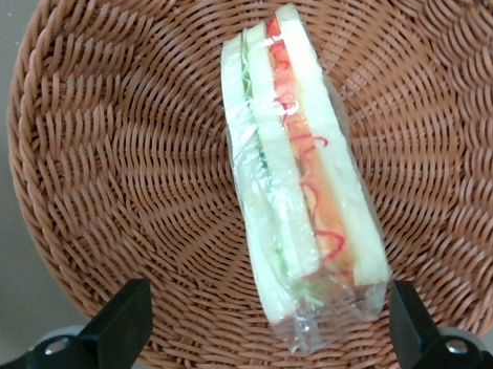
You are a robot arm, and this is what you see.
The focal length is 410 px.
To look directly at the basket at 92,109, should a person facing the camera head-on turn right or left?
right
If you cut the photo in half but wanted to keep the part of the basket at 92,109, which half would you keep, right or left?
left
